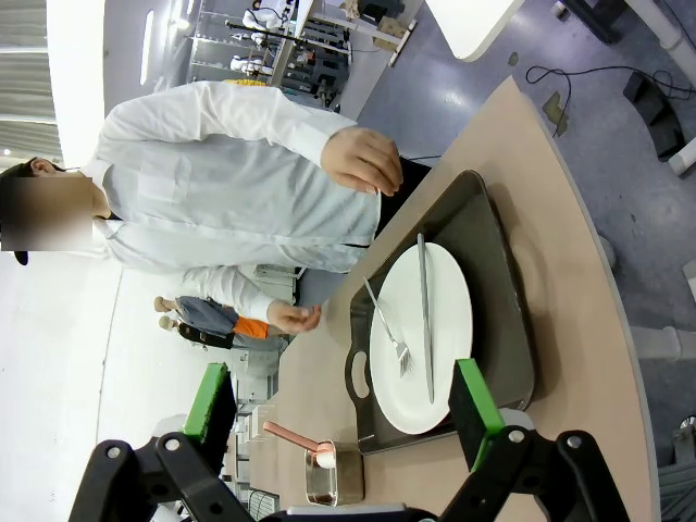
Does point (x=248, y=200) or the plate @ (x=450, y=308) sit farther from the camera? point (x=248, y=200)
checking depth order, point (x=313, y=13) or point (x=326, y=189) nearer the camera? point (x=326, y=189)
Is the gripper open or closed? It is open.
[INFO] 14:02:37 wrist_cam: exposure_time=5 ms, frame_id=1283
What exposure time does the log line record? 5 ms
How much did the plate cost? Can't tell from the photo.
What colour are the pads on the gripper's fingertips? The pads on the gripper's fingertips are green.
